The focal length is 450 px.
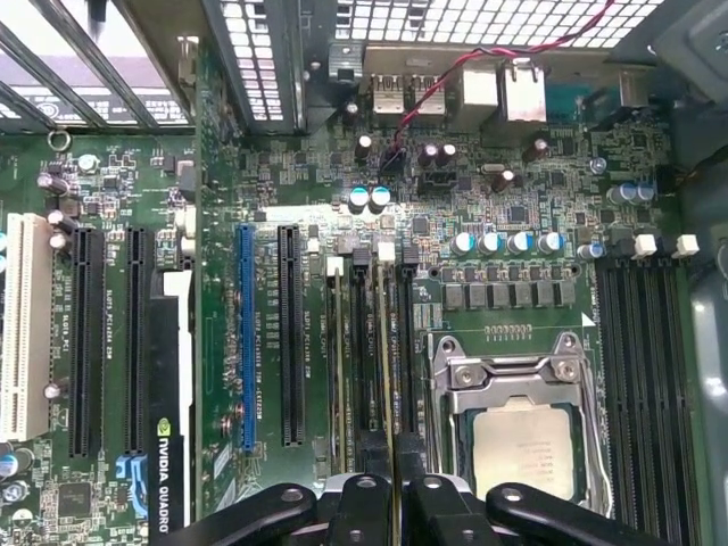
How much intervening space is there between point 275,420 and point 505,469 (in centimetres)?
9.8

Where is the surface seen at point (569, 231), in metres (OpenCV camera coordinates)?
(0.096, -0.022, 0.208)

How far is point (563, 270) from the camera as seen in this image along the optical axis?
0.206 metres

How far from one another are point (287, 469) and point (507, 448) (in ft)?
0.304

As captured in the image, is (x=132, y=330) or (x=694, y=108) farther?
(x=694, y=108)

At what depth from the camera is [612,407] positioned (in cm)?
20.1

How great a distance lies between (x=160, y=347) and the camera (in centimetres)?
12.0

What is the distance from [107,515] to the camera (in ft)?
0.582

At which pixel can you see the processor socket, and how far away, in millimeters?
(518, 432), 190 millimeters

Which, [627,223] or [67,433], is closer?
[67,433]

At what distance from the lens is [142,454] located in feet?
0.567

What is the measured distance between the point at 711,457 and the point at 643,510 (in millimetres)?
41

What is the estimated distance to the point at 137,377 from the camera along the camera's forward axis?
0.594 feet

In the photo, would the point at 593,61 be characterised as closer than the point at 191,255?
No

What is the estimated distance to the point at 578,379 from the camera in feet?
0.642

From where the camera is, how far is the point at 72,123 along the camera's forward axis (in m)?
0.185

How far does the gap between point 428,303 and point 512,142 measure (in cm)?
8.2

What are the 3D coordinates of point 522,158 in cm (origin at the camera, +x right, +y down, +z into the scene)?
(7.5, -5.6, 21.0)
